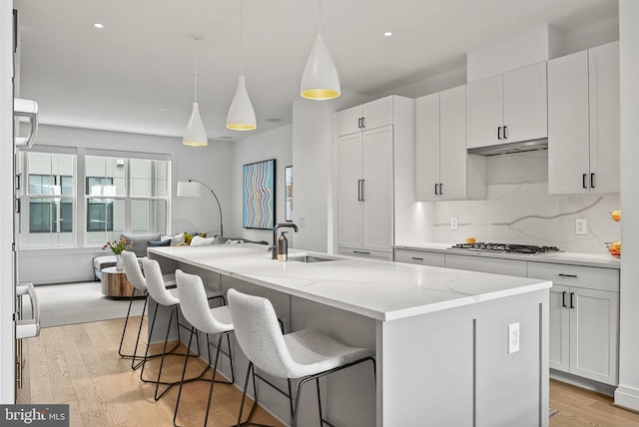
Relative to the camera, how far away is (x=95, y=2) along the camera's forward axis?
120 inches

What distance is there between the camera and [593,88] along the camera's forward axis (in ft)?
10.2

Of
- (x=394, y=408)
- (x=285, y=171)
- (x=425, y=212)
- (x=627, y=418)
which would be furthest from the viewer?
(x=285, y=171)

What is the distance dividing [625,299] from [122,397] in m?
3.22

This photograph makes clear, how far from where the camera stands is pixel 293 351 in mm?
1924

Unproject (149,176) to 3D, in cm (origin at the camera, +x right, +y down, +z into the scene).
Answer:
(-314, -69, 832)

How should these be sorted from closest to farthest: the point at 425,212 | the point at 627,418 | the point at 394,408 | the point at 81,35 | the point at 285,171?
the point at 394,408 < the point at 627,418 < the point at 81,35 < the point at 425,212 < the point at 285,171

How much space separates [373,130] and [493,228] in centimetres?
152

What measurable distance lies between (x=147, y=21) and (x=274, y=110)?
2.91 metres

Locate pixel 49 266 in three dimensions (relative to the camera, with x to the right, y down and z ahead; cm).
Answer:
(-437, 87, 730)

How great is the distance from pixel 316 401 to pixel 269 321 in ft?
2.55

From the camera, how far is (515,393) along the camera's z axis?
200cm

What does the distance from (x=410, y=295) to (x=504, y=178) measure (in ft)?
8.93

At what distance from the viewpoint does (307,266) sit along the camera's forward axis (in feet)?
8.63

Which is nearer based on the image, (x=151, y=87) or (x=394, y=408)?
(x=394, y=408)

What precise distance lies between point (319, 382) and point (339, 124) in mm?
3417

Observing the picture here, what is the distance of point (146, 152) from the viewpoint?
8117mm

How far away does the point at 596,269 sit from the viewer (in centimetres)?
293

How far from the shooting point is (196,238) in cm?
753

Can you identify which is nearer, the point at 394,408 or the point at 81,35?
the point at 394,408

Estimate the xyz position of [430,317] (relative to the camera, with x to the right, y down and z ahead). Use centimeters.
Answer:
(41, 39, 168)

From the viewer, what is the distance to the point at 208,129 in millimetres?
7566

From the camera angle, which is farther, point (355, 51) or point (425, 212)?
point (425, 212)
